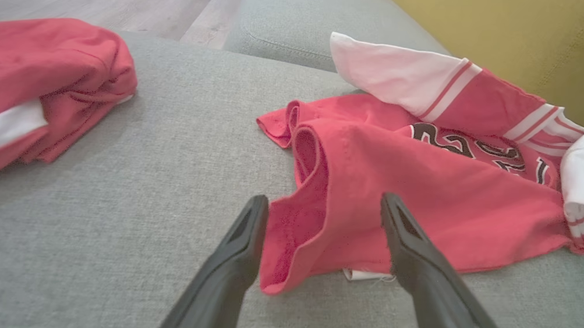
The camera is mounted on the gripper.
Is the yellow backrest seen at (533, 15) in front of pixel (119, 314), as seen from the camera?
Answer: no
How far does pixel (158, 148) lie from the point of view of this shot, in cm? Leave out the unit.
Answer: 20.0
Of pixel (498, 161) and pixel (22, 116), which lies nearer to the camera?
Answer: pixel (22, 116)
